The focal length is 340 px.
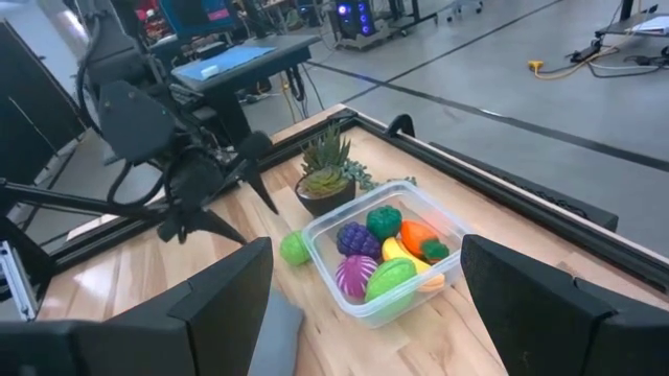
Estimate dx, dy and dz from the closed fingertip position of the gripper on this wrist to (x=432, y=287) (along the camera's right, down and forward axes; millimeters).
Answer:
(96, 89, 265)

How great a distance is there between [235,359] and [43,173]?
15.764ft

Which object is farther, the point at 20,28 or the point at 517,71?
the point at 20,28

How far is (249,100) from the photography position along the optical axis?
3.826 meters

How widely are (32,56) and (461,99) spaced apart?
4708 millimetres

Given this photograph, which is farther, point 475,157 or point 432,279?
point 475,157

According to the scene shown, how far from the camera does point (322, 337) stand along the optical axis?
1.306 feet

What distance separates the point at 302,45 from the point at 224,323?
1.208 metres

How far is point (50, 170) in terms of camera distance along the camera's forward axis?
378.4 centimetres

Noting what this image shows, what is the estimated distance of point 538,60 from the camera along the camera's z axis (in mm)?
2829

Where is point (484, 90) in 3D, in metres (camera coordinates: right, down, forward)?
(1.175, -0.787, 2.671)

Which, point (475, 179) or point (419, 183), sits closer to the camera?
point (475, 179)

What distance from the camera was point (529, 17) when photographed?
3792 millimetres

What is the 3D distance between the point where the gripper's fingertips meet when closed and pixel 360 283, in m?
0.308

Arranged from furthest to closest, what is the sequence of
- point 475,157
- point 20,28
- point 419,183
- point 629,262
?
point 20,28 > point 475,157 > point 419,183 > point 629,262

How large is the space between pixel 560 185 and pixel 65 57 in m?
5.361

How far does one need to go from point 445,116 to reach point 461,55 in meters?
1.312

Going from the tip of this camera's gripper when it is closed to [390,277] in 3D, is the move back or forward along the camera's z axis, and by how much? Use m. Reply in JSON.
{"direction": "forward", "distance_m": 0.259}

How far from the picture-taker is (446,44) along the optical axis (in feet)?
12.631

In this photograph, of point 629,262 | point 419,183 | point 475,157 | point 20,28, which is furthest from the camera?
point 20,28

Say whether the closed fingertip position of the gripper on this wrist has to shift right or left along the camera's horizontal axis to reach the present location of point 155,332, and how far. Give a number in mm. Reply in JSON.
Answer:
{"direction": "left", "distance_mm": 37}

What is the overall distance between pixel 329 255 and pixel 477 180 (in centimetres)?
25.4

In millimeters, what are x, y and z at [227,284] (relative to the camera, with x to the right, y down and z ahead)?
(-23, 20, 73)

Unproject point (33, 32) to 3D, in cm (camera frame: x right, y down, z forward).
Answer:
(-350.6, -182.6, 392.1)

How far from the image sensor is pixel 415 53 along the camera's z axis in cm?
389.8

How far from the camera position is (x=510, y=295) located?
0.265ft

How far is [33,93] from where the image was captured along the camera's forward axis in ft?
12.342
